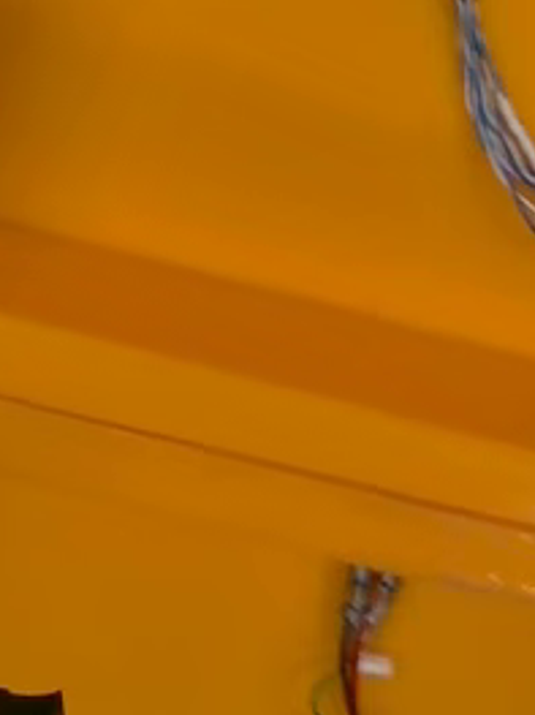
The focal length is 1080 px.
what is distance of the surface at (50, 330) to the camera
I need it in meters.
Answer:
About 0.204 meters.
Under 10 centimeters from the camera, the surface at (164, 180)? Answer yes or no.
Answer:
No
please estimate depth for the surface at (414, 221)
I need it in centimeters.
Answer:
It's roughly 26.1 centimeters from the lens.
